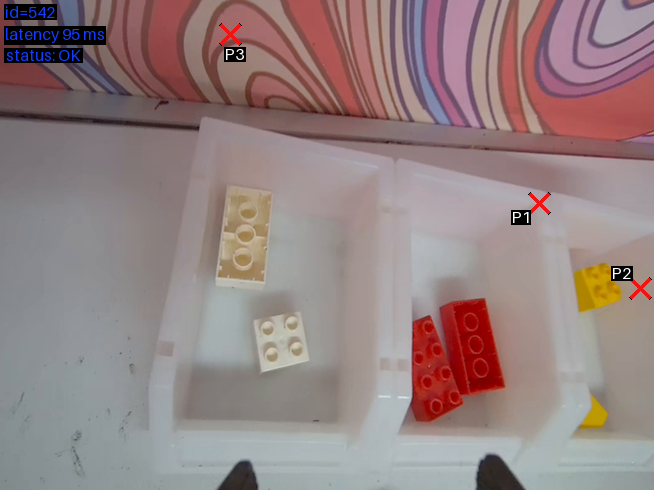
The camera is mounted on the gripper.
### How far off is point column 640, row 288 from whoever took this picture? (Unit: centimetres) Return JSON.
{"value_cm": 32.2}

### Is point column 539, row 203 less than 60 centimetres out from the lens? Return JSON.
{"value": true}

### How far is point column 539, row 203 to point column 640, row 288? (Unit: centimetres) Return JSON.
{"value_cm": 12.8}

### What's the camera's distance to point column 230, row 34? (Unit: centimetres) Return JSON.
{"value_cm": 30.5}

